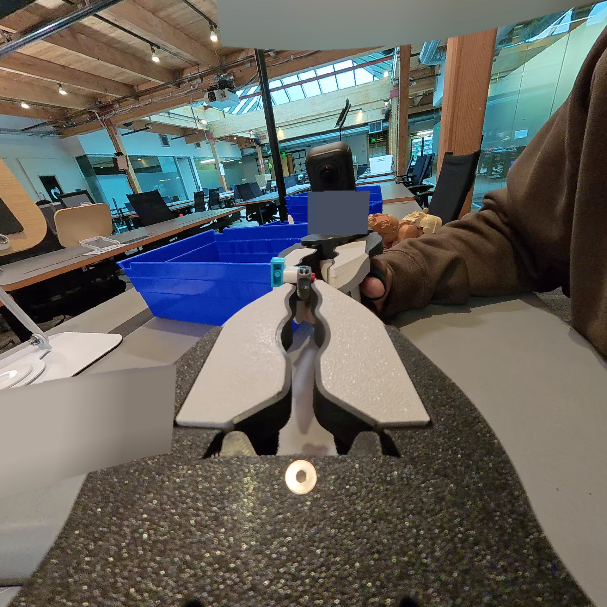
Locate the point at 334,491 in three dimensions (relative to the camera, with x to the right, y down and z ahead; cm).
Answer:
(0.6, 3.5, 4.8)

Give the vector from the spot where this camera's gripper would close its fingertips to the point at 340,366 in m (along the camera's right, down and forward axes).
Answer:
(0.012, 0.029, -0.065)

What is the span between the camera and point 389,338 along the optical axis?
3.52 inches

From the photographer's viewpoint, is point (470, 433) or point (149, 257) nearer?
point (470, 433)

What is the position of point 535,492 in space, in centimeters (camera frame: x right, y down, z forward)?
(13.5, 11.0, 14.8)

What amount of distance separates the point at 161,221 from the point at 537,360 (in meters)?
3.38

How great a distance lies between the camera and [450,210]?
91.8 cm

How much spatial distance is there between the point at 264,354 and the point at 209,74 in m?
6.86

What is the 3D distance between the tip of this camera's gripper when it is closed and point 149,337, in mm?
331

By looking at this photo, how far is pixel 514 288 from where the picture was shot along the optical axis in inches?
12.51

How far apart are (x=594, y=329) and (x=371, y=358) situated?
0.948 feet

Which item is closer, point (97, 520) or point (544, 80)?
point (97, 520)

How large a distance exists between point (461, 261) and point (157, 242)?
2256 mm

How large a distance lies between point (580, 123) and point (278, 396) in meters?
0.35

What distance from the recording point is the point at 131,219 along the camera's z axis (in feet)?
15.65

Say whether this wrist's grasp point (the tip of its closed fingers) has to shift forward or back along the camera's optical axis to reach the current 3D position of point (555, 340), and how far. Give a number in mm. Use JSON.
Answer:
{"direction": "forward", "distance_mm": 109}

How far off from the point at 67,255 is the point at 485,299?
2.22m

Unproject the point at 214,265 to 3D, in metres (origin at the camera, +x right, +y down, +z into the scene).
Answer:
(-0.106, -0.045, 0.303)

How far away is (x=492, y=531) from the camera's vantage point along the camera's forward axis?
0.04 meters

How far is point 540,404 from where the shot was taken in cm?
19.6

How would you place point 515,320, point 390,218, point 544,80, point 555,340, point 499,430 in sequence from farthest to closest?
point 544,80 > point 390,218 > point 515,320 > point 555,340 > point 499,430

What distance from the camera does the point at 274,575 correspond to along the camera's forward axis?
0.127 ft

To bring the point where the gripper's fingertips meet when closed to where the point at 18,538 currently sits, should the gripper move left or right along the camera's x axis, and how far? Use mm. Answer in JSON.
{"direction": "left", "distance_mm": 158}

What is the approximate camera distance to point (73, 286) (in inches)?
66.90

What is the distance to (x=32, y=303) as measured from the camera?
157.4 centimetres

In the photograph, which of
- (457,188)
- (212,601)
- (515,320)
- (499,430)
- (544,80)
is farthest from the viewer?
(544,80)

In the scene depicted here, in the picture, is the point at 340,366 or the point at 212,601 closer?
the point at 212,601
